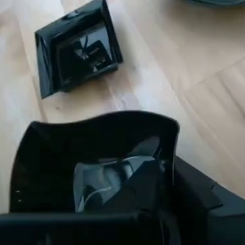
- My fingers need to get to the square plate at [78, 47]. Left or right, up or down, forward or back, by how much each? Tell me briefly.
- It's 57 mm left, 54 mm up and 79 mm forward.
- Approach-axis distance from fingertips to the wavy-rimmed dish at [93, 160], please. Tell me briefly.
- 13 mm.
- What's the horizontal offset of the wavy-rimmed dish at [93, 160] from the tool tip in this view? Tell me briefly.
- My estimate is 36 mm left.
